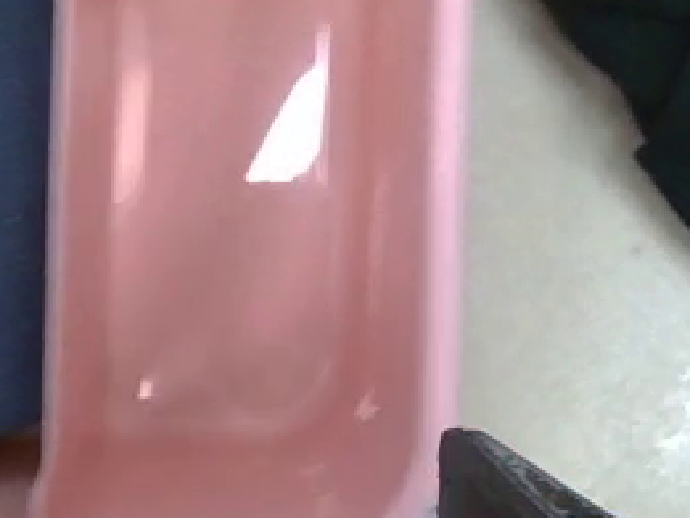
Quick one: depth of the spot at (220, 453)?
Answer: About 25.6 centimeters from the camera.
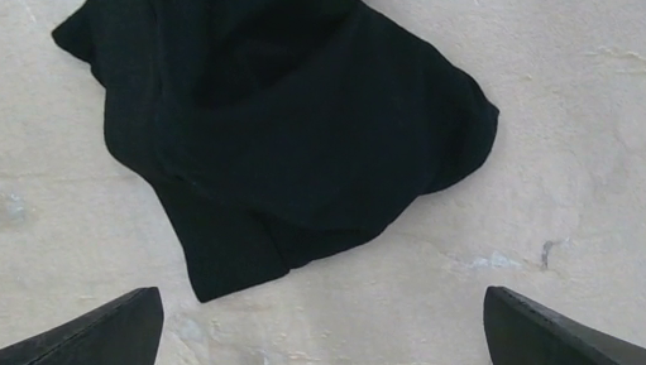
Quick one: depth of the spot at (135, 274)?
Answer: About 23.1 centimeters from the camera.
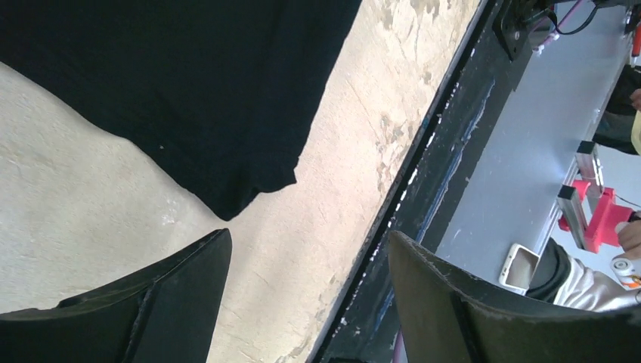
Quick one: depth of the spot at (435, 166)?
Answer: About 37.5 centimeters from the camera.
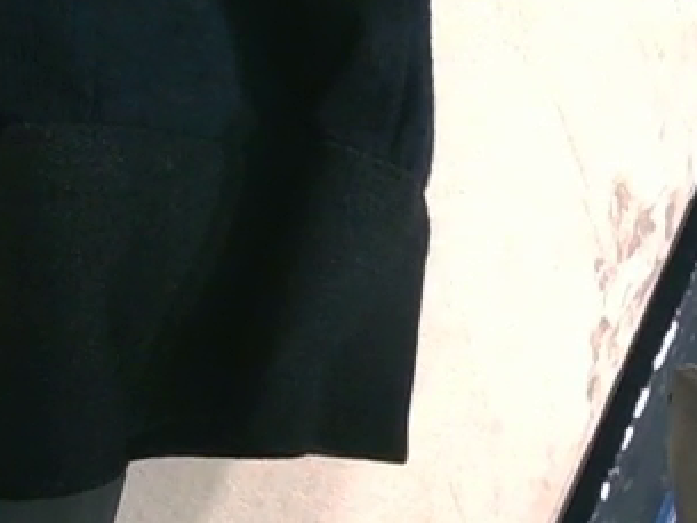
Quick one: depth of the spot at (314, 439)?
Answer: About 13.7 centimeters from the camera.
